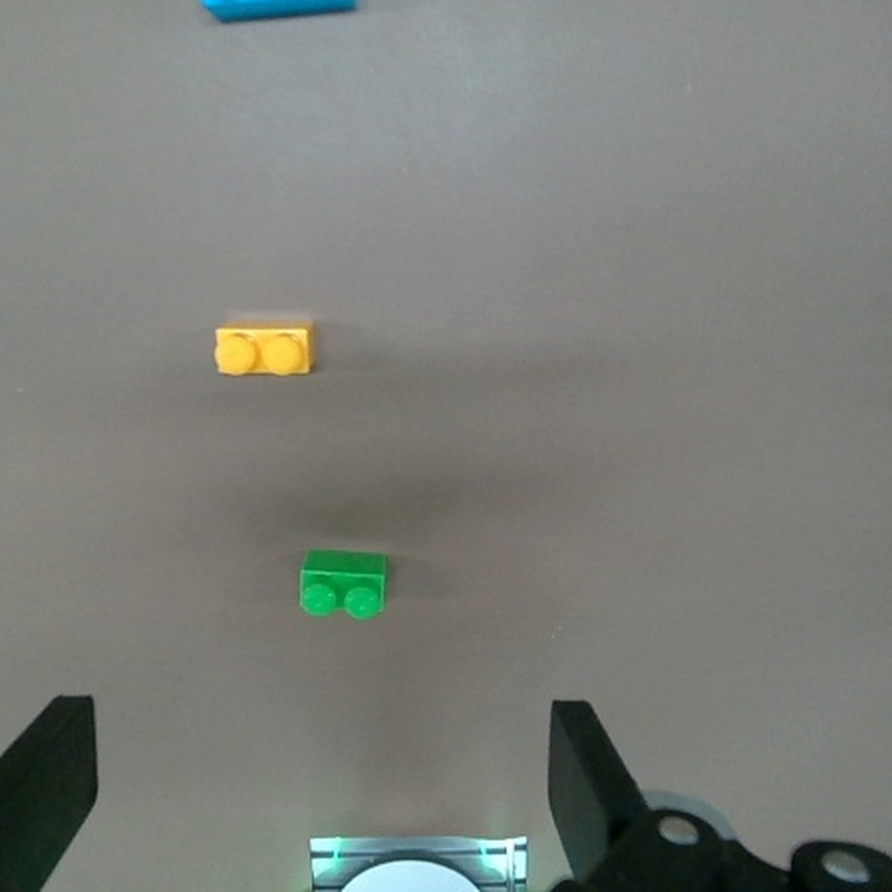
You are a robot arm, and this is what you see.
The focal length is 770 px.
> Should an alarm that triggers when the yellow block at 247,346 is left of the gripper in the camera view stay silent?
No.
> Because of the yellow block at 247,346, which side of the frame is the safe lane, left or right?
Right.
> With pixel rows counted downward from the top edge, which has the smaller row number, the yellow block at 247,346 or the green brick at 336,579?
The yellow block.
